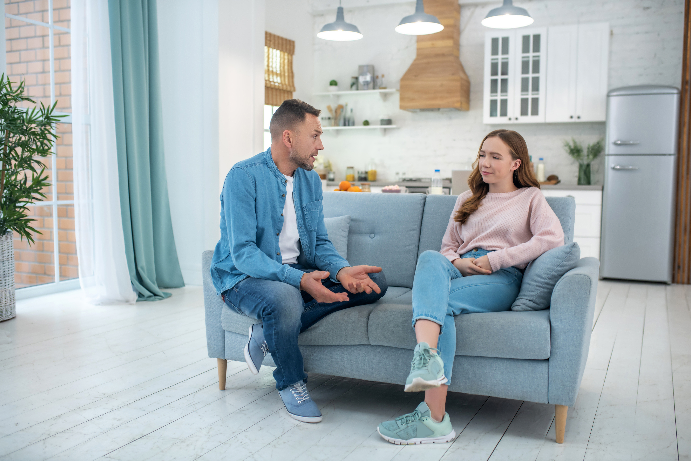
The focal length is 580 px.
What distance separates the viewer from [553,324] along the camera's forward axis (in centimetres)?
184

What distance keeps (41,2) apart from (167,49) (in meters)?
0.90

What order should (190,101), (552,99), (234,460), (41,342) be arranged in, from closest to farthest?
(234,460)
(41,342)
(190,101)
(552,99)

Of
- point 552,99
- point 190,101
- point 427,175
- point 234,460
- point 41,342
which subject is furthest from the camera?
point 427,175

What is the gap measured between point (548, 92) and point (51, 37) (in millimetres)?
4193

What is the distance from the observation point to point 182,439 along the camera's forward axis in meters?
1.86

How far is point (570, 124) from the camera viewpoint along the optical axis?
5617 millimetres

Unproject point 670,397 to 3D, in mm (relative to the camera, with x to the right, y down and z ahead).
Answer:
(1281, 658, 2271)

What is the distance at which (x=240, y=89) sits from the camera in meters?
4.57

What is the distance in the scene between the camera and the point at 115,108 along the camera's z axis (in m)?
3.96

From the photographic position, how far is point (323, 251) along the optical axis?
2307mm

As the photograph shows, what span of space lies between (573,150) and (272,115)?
2939 millimetres

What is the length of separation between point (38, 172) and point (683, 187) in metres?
5.13

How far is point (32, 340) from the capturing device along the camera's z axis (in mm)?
2980

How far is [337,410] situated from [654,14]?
5018mm

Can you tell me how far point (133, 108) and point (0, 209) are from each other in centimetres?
114

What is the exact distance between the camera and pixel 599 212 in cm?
518

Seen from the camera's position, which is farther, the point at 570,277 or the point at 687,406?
the point at 687,406

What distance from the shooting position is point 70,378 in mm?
2428

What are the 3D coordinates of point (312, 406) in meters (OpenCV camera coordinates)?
(-0.11, 0.62, 2.02)

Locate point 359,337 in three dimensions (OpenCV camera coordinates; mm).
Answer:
(50, 382, 2047)

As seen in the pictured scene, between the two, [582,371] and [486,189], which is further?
[486,189]
